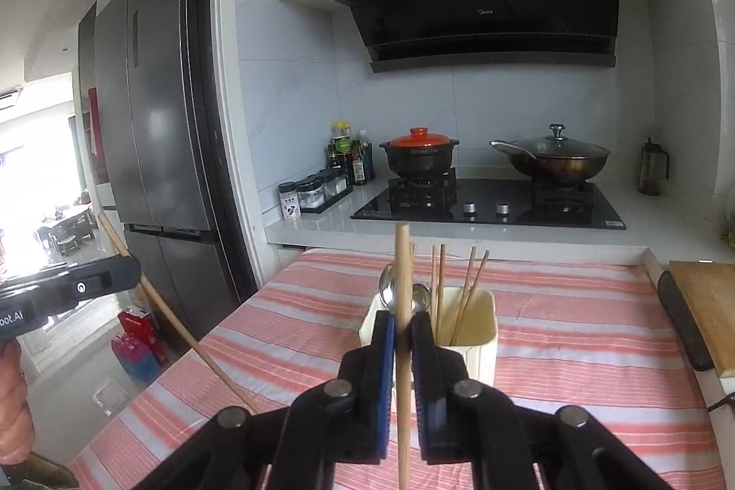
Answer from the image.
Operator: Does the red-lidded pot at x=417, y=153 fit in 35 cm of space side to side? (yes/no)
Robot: Yes.
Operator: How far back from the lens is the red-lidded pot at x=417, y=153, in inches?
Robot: 39 in.
